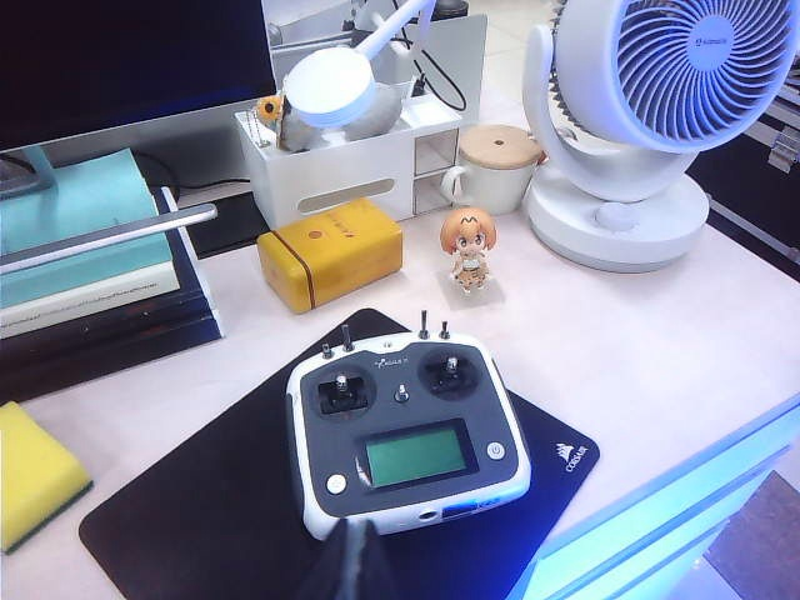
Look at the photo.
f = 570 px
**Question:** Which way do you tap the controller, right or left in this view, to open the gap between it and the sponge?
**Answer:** right

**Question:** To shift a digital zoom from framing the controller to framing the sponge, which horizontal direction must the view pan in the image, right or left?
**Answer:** left

